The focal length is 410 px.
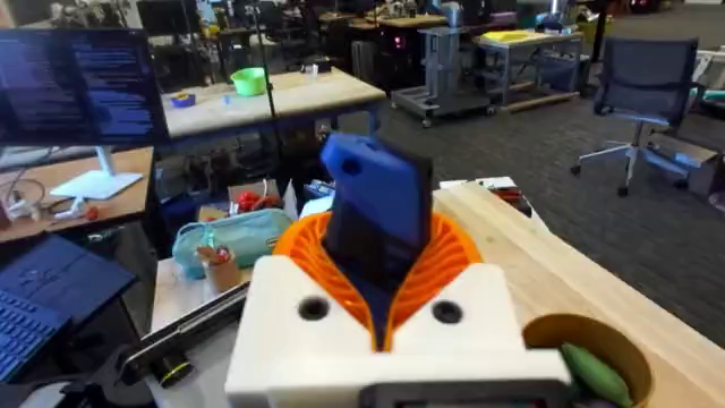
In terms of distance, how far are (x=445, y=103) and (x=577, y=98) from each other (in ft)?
4.86

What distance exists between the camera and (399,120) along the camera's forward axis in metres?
4.25

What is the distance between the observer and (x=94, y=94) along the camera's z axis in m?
1.31

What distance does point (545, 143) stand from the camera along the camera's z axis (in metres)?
3.43

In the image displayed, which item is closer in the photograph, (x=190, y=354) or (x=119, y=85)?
(x=190, y=354)

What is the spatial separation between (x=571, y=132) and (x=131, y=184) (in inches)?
134.55

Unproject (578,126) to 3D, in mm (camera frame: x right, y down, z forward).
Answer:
(1886, -643, 3705)

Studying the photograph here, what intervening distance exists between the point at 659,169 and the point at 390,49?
9.609 feet

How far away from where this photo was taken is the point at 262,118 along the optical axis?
7.146 ft

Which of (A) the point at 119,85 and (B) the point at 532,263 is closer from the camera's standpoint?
(B) the point at 532,263

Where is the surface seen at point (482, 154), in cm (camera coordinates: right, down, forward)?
(92.4, -35.1, 334.3)

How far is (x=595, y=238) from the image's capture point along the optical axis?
2252 millimetres

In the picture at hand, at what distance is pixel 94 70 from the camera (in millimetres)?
1276

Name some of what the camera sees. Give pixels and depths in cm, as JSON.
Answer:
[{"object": "wheeled office chair", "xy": [640, 96], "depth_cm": 253.7}, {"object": "dark monitor", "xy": [74, 96], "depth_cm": 131.6}, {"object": "open laptop", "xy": [41, 300], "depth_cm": 75.7}]

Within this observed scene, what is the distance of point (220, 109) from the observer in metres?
2.31

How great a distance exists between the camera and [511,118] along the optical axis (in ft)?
13.20

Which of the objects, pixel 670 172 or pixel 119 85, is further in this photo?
pixel 670 172

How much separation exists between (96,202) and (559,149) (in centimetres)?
314.0
